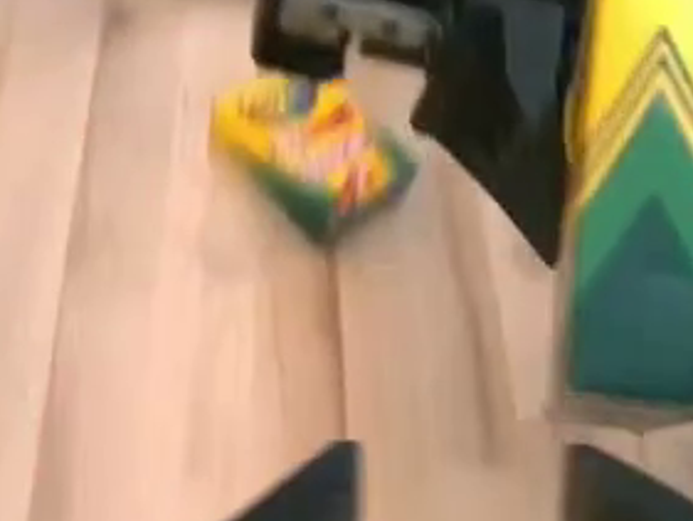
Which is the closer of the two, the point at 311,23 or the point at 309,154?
the point at 311,23

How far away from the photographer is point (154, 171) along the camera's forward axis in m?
0.45

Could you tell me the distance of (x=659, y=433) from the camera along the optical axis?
43.0 cm

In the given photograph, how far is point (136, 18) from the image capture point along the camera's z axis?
0.51 m

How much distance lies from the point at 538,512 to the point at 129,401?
0.21 metres

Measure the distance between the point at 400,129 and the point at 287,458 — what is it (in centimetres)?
23.3

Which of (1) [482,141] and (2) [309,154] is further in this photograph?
(2) [309,154]

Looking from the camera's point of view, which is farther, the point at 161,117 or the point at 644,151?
the point at 161,117

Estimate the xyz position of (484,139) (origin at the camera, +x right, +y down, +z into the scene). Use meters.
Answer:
(0.045, -0.038, 0.258)

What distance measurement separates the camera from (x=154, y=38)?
0.51 meters

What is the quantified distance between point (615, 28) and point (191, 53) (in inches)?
14.99

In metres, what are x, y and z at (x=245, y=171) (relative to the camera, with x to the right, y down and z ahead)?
(-0.056, -0.049, 0.465)

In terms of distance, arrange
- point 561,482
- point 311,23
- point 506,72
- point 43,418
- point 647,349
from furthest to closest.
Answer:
1. point 561,482
2. point 43,418
3. point 311,23
4. point 506,72
5. point 647,349

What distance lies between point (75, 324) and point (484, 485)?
214 millimetres

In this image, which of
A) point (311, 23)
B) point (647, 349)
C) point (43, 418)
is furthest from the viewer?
point (43, 418)

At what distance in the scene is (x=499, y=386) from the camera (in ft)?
1.39

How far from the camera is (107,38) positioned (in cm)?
49.7

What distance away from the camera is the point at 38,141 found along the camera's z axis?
44.4 cm

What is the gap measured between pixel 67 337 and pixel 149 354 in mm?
38

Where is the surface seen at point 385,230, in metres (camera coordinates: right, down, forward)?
(0.024, -0.016, 0.466)

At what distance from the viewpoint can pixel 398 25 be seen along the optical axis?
0.26 metres

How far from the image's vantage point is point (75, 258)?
40.9 centimetres

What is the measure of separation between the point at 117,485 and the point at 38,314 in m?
0.09
